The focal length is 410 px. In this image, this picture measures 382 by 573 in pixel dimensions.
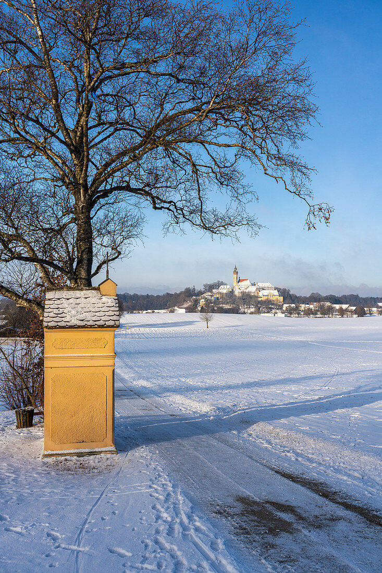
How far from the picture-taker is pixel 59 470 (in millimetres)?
7141

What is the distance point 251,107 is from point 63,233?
4741mm

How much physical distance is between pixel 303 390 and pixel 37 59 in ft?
49.9

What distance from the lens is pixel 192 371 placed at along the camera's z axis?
24906mm

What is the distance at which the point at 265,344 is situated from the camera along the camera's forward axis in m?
45.8

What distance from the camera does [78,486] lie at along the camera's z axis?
6.38m

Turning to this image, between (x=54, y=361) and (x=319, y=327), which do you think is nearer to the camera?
(x=54, y=361)

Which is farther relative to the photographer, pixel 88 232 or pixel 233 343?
pixel 233 343

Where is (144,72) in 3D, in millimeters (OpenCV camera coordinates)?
(-926, -4279, 8250)

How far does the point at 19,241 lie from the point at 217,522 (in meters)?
6.11

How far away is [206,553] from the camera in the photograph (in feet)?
14.4

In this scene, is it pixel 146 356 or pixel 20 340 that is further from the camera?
pixel 146 356

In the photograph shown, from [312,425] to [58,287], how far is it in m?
7.62

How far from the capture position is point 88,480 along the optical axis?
6.62 metres

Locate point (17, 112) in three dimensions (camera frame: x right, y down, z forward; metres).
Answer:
(-3.22, -3.24, 7.69)

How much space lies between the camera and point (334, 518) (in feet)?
17.7

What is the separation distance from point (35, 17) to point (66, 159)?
9.24ft

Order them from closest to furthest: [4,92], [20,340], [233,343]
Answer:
1. [4,92]
2. [20,340]
3. [233,343]

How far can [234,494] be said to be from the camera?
6.18 meters

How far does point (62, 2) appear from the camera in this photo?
7371mm

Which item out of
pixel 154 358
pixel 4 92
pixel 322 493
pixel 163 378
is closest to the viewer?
pixel 322 493

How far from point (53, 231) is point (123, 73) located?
11.5 ft

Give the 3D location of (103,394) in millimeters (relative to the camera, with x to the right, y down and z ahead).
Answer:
(-1696, 2095, 8008)
